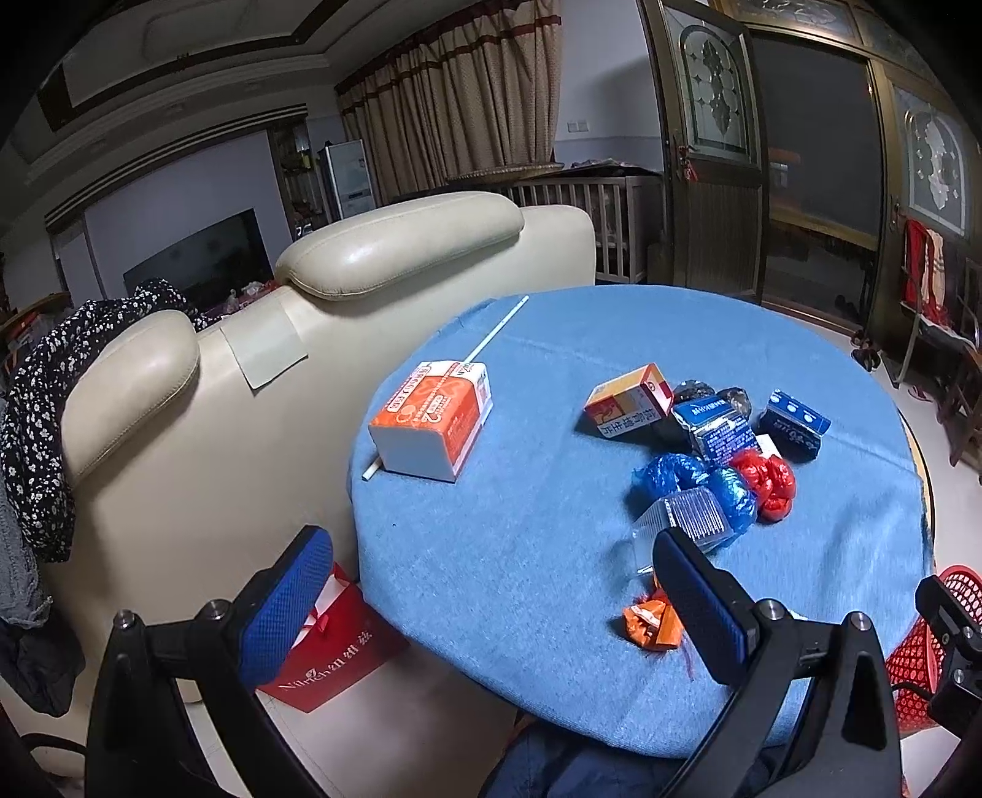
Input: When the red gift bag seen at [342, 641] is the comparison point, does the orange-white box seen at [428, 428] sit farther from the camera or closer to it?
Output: closer
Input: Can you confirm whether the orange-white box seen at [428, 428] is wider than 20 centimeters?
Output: no
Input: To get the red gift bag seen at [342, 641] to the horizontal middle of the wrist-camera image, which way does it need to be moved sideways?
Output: right
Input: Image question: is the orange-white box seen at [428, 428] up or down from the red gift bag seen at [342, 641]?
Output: up
